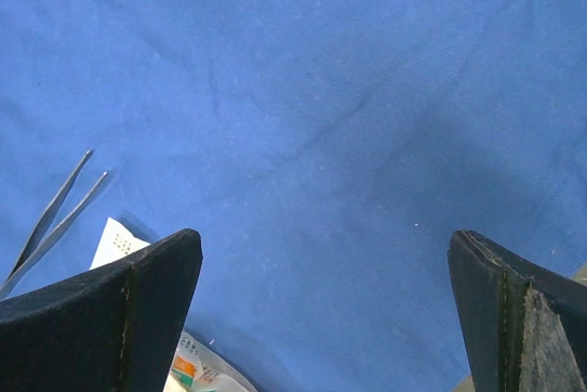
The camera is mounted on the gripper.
Tell me the sideways offset of the tweezers relative to the end effector. Left by 20.7 centimeters.
How much reach is still needed along the approach axis to get level with the tweezers? 7.9 centimeters.
